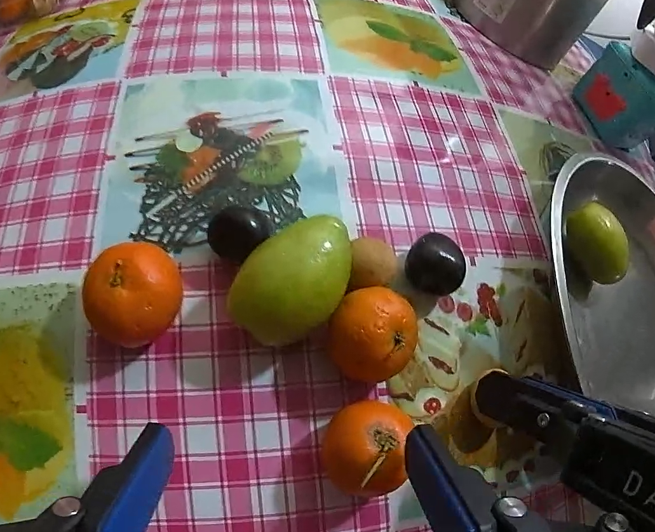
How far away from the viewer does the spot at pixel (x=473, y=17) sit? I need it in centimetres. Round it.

Close to 31 cm.

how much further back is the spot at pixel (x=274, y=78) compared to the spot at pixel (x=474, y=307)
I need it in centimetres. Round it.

Estimated 3 cm.

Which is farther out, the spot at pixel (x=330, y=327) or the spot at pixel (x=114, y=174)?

That's the spot at pixel (x=114, y=174).

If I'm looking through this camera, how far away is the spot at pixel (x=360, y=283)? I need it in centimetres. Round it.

16 cm.

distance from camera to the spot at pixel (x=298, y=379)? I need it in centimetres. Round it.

I'd estimate 15 cm.

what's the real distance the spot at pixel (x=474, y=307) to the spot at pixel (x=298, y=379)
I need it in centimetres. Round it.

My estimate is 10 cm.

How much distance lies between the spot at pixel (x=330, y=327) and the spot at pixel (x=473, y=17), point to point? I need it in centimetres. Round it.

35 cm

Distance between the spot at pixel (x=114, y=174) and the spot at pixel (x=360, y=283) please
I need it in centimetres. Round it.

Roughly 13 cm in a straight line.

